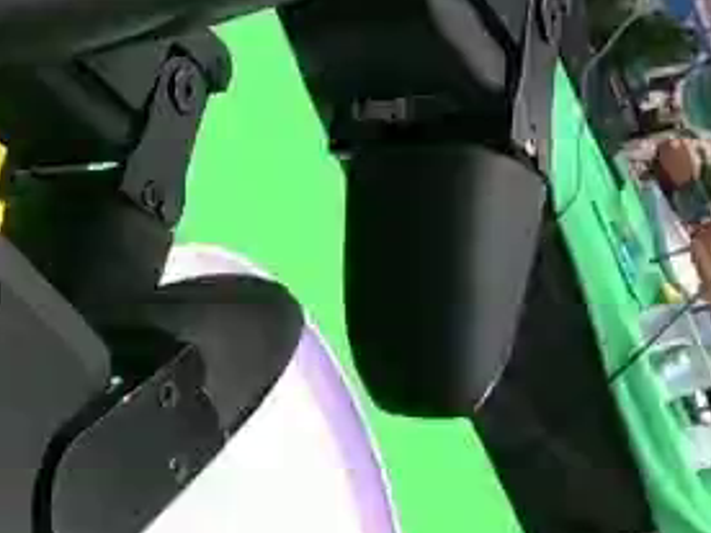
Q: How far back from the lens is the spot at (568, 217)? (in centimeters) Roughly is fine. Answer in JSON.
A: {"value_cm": 106}
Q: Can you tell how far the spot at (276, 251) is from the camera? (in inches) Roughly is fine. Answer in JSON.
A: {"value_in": 20}
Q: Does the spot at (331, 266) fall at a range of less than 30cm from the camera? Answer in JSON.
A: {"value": false}
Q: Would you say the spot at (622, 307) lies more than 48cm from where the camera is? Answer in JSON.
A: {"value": true}
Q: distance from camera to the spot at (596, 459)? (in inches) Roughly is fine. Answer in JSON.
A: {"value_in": 44}
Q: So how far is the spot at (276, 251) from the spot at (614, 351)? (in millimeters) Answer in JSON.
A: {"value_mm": 660}
